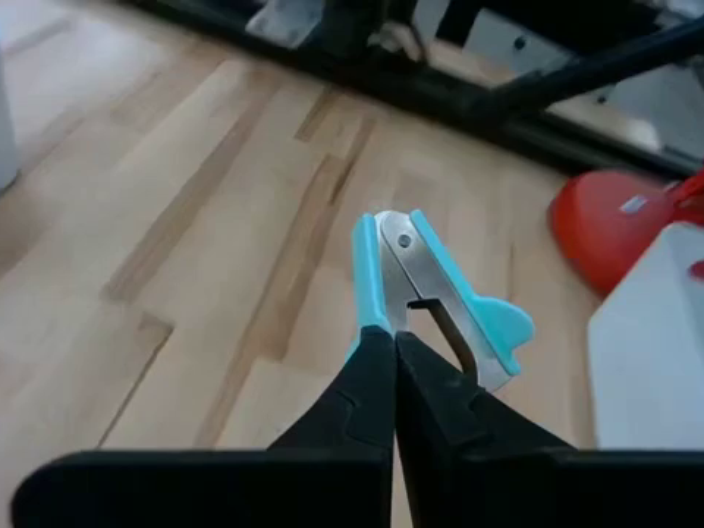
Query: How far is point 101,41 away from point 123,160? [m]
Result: Close to 0.145 metres.
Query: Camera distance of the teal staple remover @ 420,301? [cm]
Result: Roughly 13.0 centimetres from the viewpoint.
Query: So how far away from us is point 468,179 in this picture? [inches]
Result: Looks like 15.2 inches.
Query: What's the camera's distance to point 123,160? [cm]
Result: 30.3 centimetres, roughly.
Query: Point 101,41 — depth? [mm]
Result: Depth: 378 millimetres.
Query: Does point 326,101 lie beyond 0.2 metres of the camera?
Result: Yes
